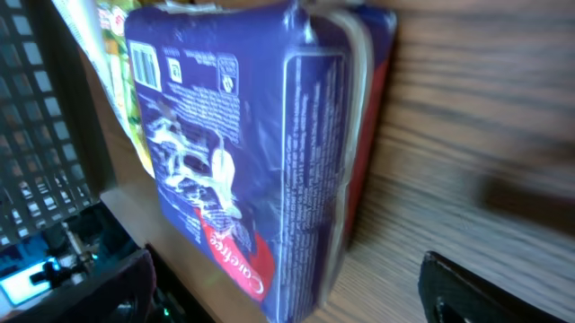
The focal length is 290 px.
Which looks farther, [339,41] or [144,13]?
[144,13]

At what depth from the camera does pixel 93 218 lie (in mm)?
2391

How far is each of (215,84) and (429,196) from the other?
0.304 ft

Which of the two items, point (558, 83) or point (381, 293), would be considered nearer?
point (558, 83)

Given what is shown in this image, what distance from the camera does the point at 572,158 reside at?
0.083 metres

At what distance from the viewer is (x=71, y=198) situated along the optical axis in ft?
1.551

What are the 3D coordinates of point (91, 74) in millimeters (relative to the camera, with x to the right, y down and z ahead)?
(-273, -121, 407)

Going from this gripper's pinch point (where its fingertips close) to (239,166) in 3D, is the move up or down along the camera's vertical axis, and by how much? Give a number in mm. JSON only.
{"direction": "up", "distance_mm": 33}

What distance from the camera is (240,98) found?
9.2 centimetres

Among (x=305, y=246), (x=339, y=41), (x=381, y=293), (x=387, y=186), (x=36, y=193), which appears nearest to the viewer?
(x=339, y=41)

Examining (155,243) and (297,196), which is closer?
(297,196)

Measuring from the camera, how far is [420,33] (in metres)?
0.100

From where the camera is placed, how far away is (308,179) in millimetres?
93

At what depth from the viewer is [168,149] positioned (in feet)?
0.428

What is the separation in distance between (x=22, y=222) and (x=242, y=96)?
513 mm

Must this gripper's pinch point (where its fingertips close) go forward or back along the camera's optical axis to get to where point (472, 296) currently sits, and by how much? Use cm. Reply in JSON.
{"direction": "back", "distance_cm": 2.7}

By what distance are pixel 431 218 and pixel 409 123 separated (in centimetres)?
4.0

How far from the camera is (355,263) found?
0.520 feet

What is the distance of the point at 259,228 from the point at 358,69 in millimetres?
65

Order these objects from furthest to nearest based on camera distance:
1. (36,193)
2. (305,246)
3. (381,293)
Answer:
(36,193) → (381,293) → (305,246)

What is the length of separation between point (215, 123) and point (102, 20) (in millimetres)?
136

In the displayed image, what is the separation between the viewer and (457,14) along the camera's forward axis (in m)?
0.091

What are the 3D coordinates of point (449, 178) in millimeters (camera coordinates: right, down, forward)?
(62, 7, 108)

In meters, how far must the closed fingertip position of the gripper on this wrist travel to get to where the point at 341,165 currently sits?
0.038

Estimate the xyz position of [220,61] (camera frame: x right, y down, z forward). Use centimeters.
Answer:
(-2.1, -3.2, 9.4)

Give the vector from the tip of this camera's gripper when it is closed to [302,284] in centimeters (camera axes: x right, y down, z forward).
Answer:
(0.7, 1.4, 1.8)
